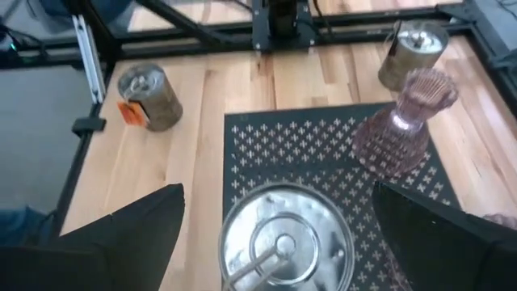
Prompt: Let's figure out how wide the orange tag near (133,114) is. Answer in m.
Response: Probably around 0.037 meters.

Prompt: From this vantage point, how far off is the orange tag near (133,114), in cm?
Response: Approximately 41.3 centimeters.

